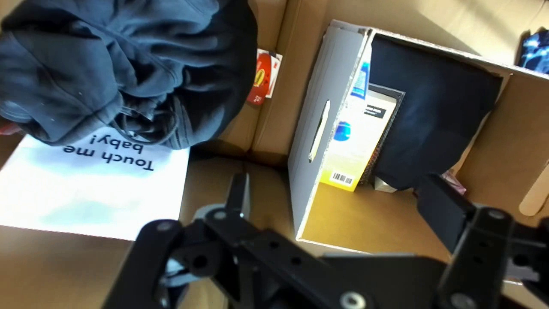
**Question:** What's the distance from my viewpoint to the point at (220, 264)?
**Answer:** 11.6 cm

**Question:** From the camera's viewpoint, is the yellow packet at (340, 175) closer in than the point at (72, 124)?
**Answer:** no

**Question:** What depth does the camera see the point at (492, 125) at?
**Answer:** 65.7 cm

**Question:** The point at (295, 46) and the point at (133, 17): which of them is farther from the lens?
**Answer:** the point at (295, 46)

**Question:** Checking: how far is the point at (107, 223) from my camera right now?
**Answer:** 41.5 cm

